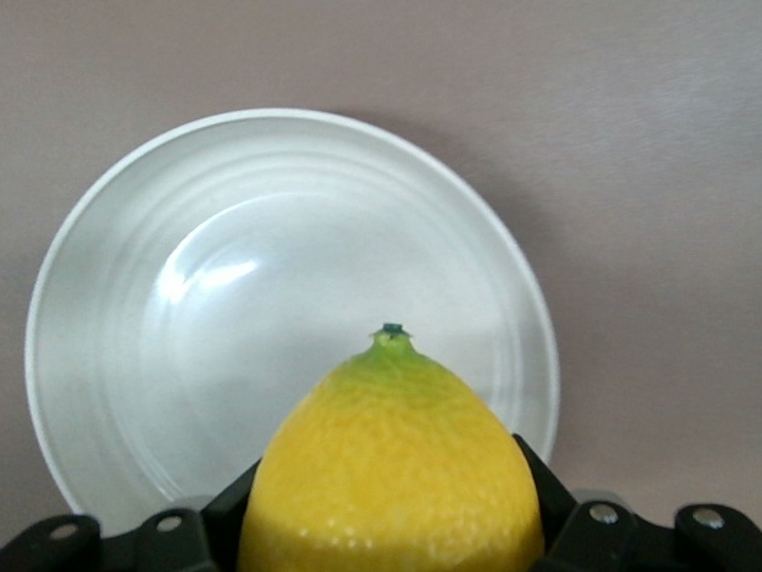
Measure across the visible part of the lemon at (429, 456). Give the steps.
Real span ≈ 5.4 cm
Endpoints: (264, 456), (523, 456)
Span in the image = 523 - 264 = 259 px
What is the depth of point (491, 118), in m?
0.209
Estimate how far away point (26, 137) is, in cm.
22.3
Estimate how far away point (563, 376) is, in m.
0.218
